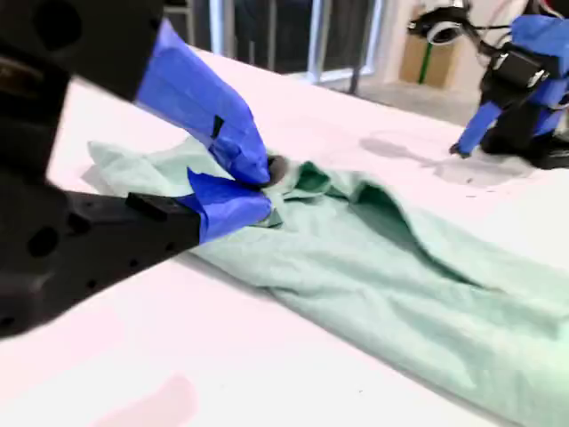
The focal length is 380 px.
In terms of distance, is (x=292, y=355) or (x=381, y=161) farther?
(x=381, y=161)

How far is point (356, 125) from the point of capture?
538 mm

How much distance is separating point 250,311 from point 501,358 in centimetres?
12.0

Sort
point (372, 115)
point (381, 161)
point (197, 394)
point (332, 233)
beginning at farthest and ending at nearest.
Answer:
point (372, 115), point (381, 161), point (332, 233), point (197, 394)

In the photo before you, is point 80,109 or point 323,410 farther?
point 80,109

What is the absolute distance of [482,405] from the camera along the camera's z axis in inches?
6.61

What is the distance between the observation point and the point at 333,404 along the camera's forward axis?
0.523ft

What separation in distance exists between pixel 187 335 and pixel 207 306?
2.1 cm

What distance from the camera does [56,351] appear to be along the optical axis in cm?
16.2

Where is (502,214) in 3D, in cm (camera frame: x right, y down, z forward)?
(17.6, 0.9, 34.5)

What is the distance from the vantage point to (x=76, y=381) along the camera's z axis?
153 millimetres

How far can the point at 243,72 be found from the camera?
2.460 ft

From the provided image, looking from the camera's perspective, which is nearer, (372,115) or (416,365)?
(416,365)

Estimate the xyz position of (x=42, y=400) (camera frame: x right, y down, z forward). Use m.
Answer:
(-0.096, 0.079, 0.144)

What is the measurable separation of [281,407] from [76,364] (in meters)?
0.085

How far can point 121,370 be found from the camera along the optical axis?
16.0 cm

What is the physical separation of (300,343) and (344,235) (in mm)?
99

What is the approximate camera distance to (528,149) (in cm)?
46.3

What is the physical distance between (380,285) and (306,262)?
4.4 centimetres

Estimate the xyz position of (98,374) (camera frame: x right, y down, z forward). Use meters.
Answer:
(-0.082, 0.074, 0.156)

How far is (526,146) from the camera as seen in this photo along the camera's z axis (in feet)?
1.478

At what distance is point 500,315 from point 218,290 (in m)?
0.149

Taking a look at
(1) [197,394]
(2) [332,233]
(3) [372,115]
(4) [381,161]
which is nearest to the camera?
(1) [197,394]
